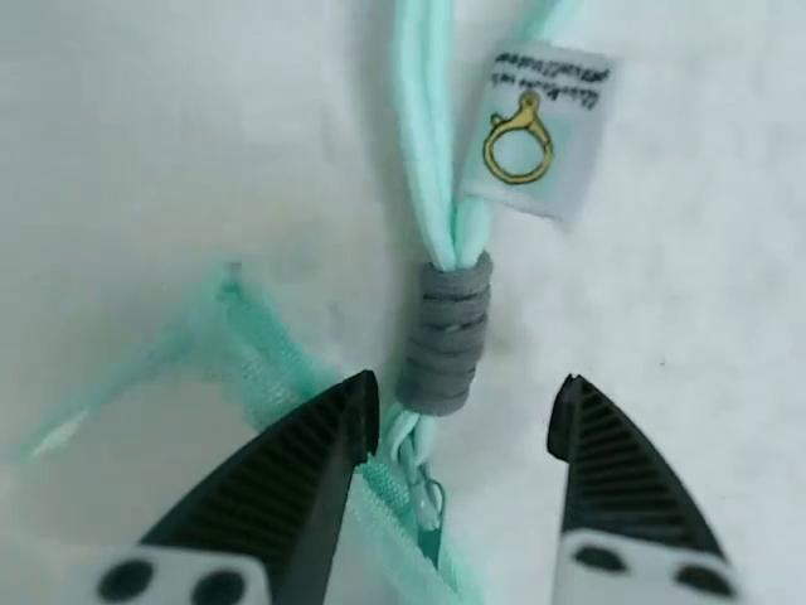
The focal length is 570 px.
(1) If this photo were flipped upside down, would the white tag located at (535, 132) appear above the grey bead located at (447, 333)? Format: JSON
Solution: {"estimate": "no"}
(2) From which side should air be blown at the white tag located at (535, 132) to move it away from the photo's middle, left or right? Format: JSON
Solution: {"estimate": "left"}
